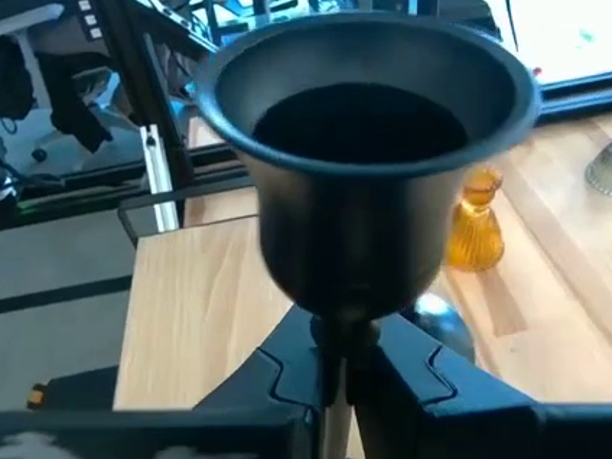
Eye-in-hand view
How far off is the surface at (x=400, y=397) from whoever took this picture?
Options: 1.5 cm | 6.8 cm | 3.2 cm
6.8 cm
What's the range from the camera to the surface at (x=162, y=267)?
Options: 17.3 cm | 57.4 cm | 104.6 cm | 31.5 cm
31.5 cm
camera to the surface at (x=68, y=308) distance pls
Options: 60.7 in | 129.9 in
60.7 in
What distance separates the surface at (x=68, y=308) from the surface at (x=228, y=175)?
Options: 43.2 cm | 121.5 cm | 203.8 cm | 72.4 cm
121.5 cm
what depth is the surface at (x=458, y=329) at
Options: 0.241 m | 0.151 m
0.241 m
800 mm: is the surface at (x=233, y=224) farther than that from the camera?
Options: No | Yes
No
